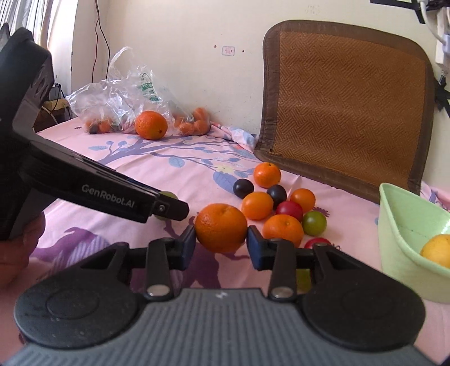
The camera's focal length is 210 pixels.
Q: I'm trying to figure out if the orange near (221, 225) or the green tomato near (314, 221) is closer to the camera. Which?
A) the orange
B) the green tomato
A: A
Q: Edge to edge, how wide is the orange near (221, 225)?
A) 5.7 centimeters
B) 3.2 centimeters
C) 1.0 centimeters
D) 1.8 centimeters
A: B
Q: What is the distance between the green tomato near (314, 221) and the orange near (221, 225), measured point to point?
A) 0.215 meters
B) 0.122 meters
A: B
